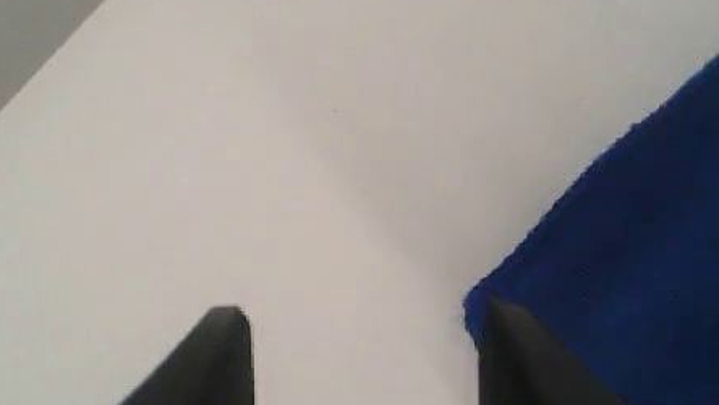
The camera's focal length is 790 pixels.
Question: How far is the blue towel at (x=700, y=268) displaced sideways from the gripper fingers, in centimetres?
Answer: Right 7.5 centimetres

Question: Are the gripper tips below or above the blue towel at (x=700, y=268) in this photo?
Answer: Below

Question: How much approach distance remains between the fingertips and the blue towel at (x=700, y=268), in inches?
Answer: 2.3 inches

